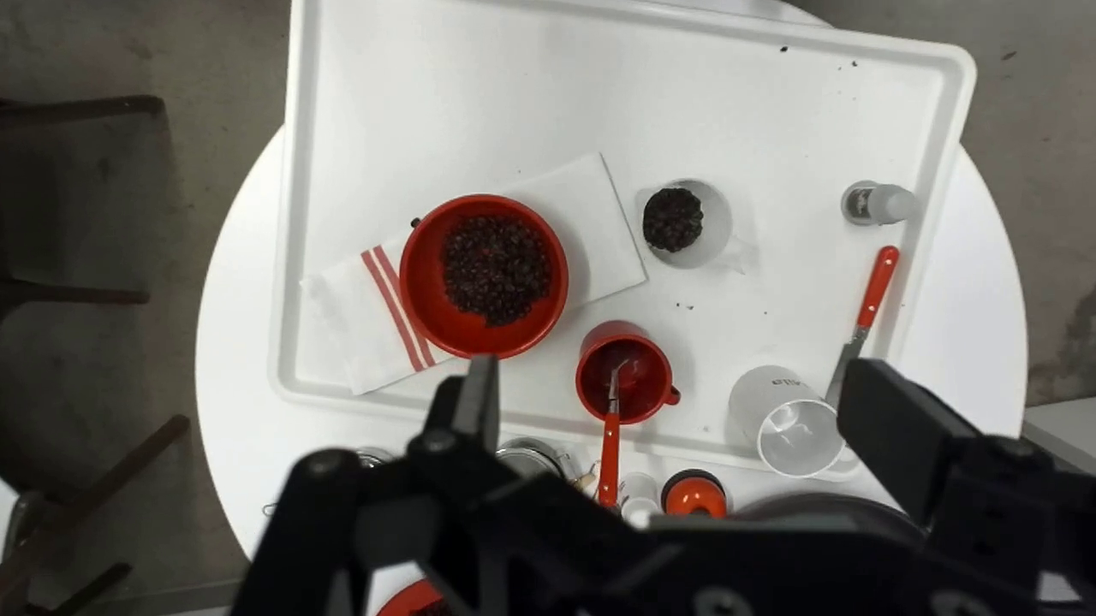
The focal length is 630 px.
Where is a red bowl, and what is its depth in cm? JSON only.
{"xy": [425, 278], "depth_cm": 63.8}
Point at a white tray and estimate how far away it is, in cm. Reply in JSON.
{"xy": [548, 93], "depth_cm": 62.1}
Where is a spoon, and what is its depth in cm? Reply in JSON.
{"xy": [610, 453], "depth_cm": 54.3}
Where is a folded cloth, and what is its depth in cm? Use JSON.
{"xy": [592, 204], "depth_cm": 63.7}
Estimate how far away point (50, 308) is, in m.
1.535
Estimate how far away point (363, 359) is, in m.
0.680
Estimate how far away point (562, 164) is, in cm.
63.4
